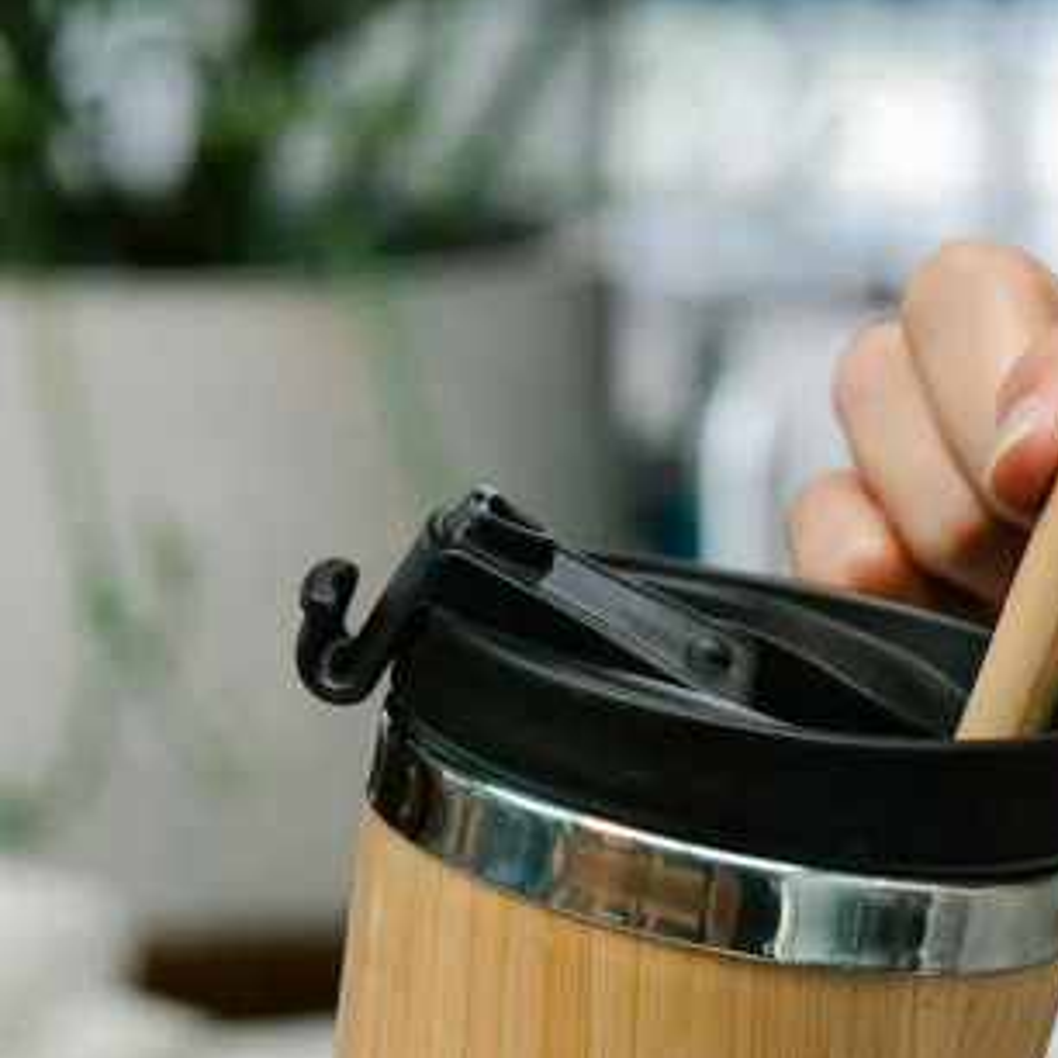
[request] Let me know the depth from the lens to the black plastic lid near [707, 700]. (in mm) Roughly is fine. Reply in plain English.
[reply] It's 549 mm away.
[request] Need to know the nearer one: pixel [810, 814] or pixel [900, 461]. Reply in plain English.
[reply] That's pixel [810, 814].
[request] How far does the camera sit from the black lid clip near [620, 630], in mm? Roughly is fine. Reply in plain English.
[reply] Roughly 558 mm.
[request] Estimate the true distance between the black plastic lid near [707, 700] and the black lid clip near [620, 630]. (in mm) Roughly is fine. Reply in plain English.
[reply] About 16 mm, straight-line.
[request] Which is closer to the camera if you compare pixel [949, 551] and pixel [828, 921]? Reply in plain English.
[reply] Pixel [828, 921].
